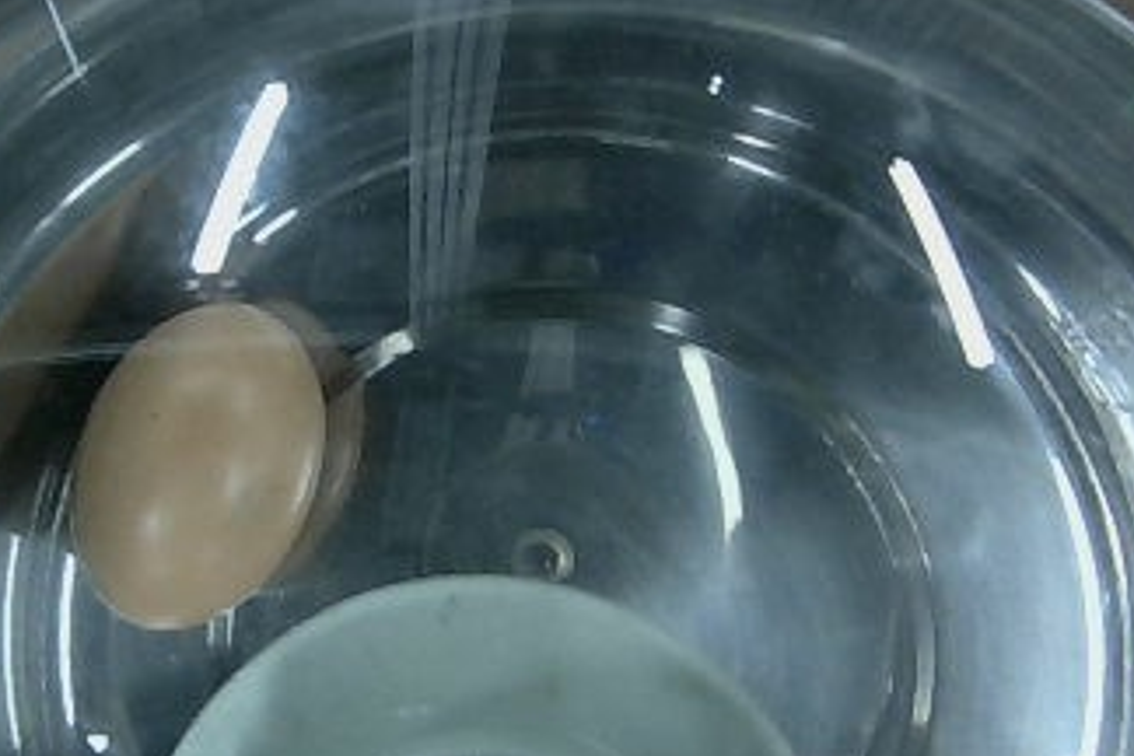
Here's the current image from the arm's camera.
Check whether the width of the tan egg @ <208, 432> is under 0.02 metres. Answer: No.
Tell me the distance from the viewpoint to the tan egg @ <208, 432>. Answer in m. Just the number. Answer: 0.278
